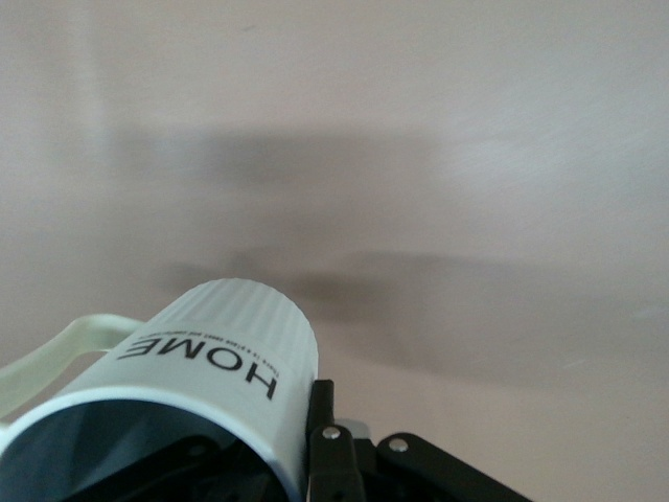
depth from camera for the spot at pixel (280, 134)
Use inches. 10.0 inches.
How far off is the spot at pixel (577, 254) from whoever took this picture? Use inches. 9.6 inches.
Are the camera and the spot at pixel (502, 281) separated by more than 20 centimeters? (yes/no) Yes.
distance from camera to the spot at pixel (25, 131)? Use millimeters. 281 millimeters.
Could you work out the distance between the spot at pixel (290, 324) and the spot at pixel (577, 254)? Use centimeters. 18.6 centimeters.
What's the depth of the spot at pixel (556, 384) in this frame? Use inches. 10.4 inches.
